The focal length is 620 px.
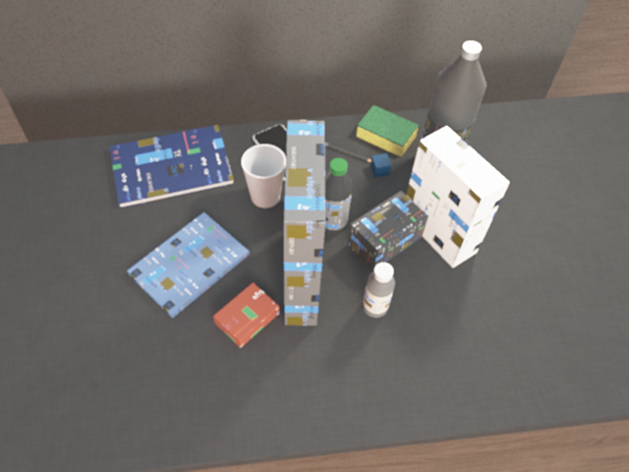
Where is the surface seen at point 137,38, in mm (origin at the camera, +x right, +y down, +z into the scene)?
(-440, -489, 1522)

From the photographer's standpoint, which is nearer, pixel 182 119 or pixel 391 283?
pixel 391 283

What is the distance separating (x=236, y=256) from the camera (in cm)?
117.1

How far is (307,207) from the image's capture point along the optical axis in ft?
2.809

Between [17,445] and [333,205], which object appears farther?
[333,205]

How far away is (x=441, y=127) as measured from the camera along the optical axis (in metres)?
1.176

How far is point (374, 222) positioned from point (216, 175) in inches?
13.90

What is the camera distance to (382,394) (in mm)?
1042

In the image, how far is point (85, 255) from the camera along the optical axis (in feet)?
3.849

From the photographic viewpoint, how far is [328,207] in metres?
1.152

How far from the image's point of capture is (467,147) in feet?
3.506

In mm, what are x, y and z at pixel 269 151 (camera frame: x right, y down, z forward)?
(-87, -164, 1208)

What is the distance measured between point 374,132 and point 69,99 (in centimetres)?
86.7

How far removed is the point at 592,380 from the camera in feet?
3.516

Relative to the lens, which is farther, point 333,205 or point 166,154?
point 166,154

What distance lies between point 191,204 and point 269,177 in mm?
197

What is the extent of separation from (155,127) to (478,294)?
1070mm
